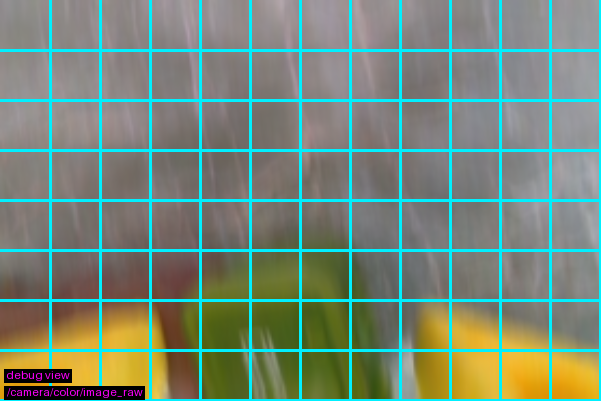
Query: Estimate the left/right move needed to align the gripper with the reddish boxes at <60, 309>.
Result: left 1.8 in
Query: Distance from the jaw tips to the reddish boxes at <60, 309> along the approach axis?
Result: around 0.3 in
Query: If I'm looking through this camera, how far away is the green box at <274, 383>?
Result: around 3.3 in
